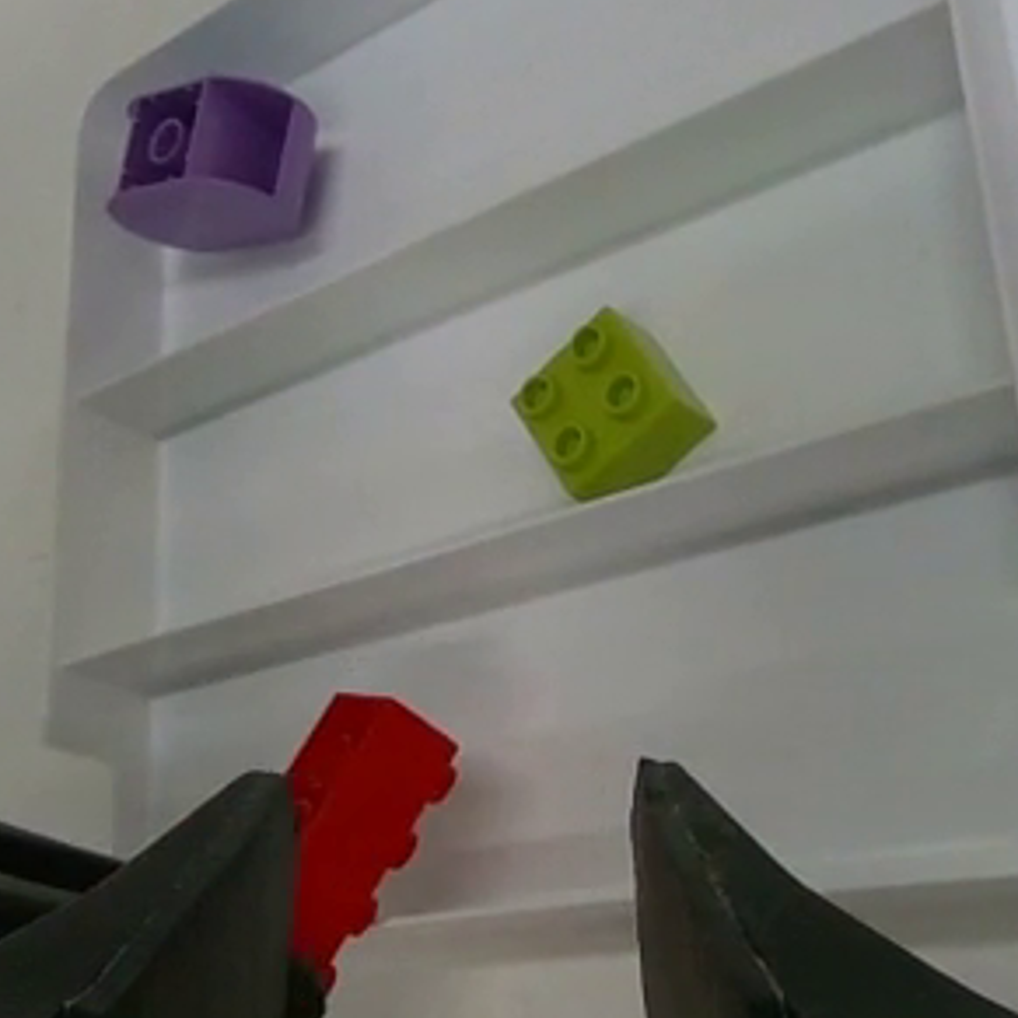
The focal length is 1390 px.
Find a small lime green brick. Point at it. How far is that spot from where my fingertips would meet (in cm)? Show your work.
Where the fingertips would meet: pixel (461, 798), depth ≈ 14.9 cm
Small lime green brick: pixel (610, 414), depth ≈ 29.3 cm
Ahead = object depth − fingertip depth = 29.3 − 14.9 = 14.4 cm
Right of the fingertips ≈ 2.6 cm
Down from the fingertips ≈ -6.2 cm
Total distance = √(ahead² + right² + down²) = √(14.4² + 2.6² + (-6.2)²) = 15.9 cm
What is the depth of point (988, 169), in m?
0.252
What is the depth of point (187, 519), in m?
0.406
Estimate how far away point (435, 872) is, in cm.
32.5
